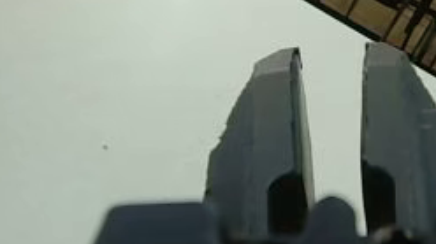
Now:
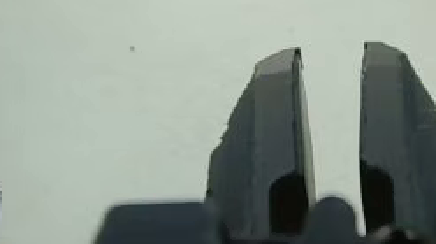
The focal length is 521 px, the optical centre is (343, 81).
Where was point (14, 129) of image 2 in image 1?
out of view
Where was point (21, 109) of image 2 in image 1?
out of view
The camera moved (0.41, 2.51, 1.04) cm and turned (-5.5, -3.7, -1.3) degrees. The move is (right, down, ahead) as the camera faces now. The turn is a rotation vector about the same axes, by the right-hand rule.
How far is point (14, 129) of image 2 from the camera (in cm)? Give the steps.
In image 1: out of view, so can't triangulate
Estimated depth ≈ 22.9 cm
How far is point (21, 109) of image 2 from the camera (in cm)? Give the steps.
In image 1: out of view, so can't triangulate
Estimated depth ≈ 23.8 cm
